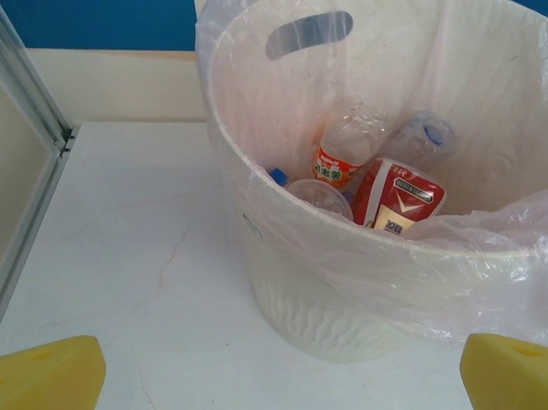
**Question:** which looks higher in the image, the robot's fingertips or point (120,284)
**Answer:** Point (120,284).

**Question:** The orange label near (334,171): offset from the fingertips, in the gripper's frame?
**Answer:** Right by 2.3 inches / down by 1.9 inches / forward by 11.7 inches.

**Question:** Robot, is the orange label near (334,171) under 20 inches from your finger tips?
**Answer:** Yes.

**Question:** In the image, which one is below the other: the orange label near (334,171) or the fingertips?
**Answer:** The fingertips.

